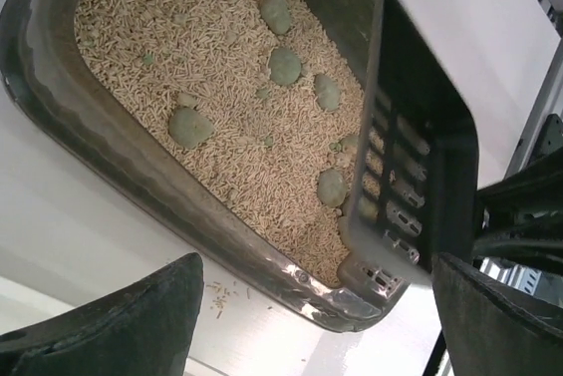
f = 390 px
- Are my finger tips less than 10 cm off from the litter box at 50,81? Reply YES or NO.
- NO.
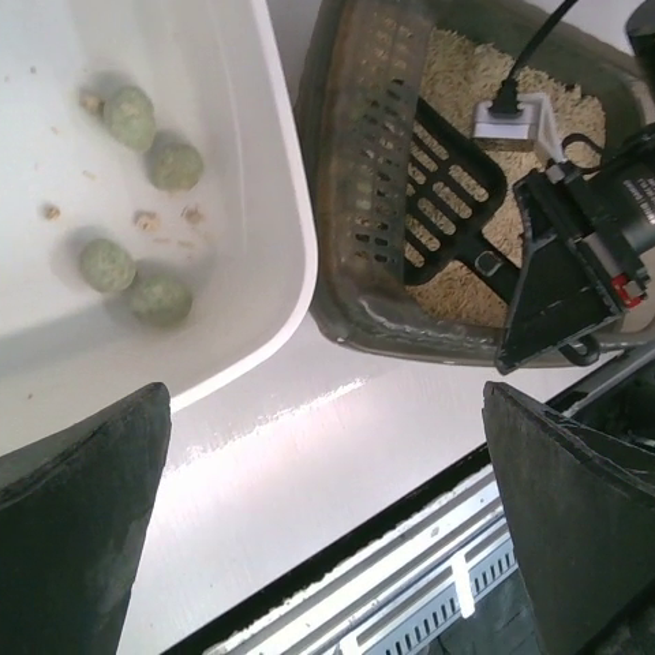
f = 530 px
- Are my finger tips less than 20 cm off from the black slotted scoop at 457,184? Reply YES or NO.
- NO.
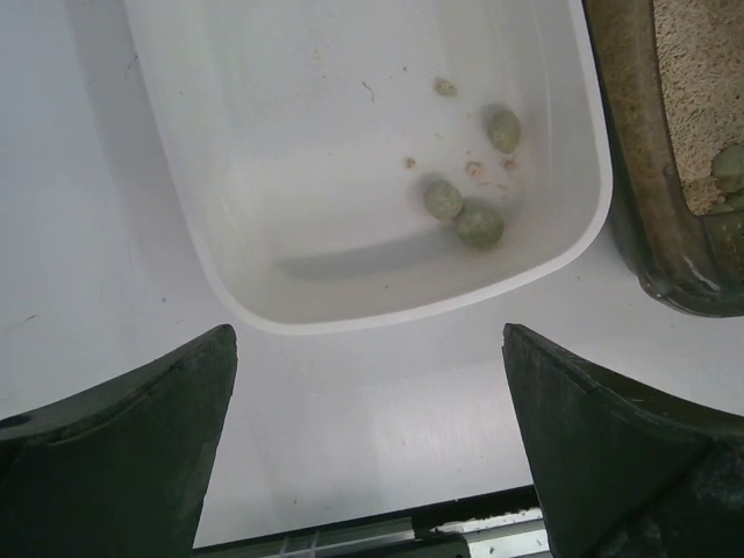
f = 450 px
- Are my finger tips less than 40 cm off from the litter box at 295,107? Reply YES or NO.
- YES.
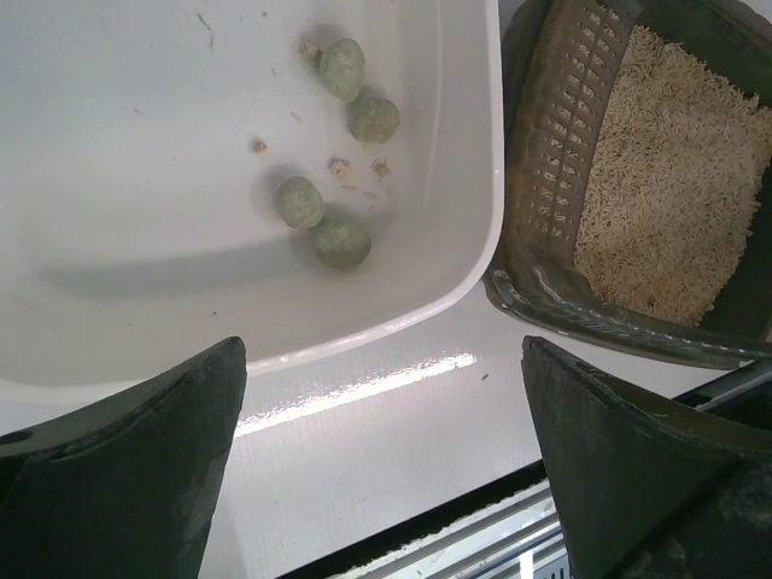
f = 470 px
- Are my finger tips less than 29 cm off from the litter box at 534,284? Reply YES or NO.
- YES.
